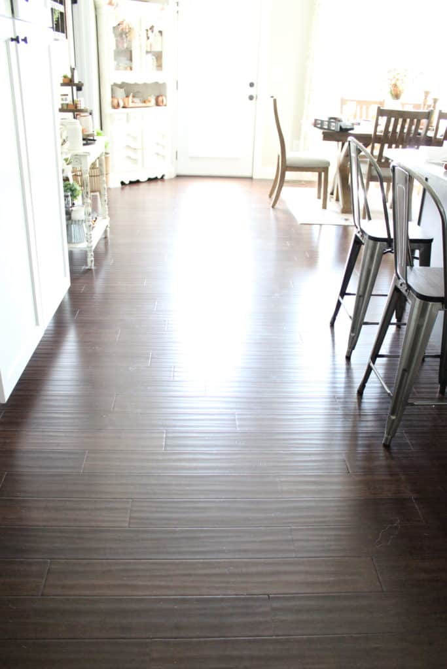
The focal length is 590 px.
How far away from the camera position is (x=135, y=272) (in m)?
3.95

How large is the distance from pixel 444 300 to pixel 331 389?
753 millimetres

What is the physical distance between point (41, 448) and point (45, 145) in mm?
1607

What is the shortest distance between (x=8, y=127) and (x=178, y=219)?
2.98 meters

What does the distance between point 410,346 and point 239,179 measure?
5507 mm

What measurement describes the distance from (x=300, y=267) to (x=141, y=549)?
282 cm

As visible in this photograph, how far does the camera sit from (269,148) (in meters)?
7.26

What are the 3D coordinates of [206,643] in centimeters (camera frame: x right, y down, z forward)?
(-4, 76, 144)

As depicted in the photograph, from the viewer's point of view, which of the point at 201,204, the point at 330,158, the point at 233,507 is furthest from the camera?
the point at 330,158

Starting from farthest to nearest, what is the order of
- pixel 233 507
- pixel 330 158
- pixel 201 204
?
1. pixel 330 158
2. pixel 201 204
3. pixel 233 507

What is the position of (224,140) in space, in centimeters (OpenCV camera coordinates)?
(2, -237, 721)

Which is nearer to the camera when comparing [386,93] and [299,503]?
[299,503]

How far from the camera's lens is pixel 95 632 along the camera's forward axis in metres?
1.46

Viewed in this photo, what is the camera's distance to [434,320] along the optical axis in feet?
6.89

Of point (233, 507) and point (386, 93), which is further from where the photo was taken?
point (386, 93)

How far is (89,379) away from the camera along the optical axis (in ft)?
8.61

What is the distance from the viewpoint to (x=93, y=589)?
157 centimetres

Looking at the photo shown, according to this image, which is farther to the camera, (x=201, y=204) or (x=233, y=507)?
(x=201, y=204)

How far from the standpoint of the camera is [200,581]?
1612 millimetres

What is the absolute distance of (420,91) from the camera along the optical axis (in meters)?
7.05

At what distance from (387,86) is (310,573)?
6.04m

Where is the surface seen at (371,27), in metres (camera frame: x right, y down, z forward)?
(1.72, -3.58, 6.88)

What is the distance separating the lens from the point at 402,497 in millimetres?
1979
